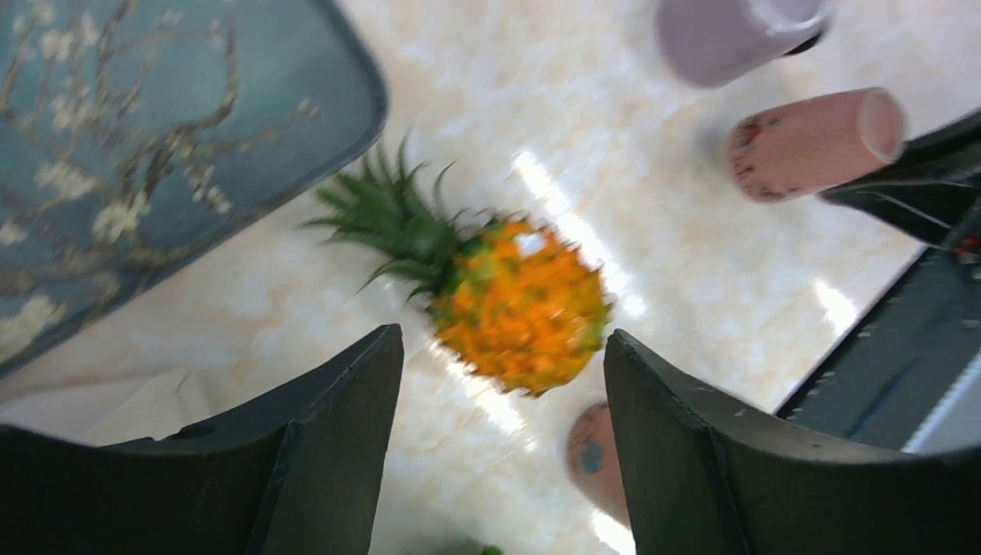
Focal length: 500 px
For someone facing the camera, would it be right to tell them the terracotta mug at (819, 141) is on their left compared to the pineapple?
Yes
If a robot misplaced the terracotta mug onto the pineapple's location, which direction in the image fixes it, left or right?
Right
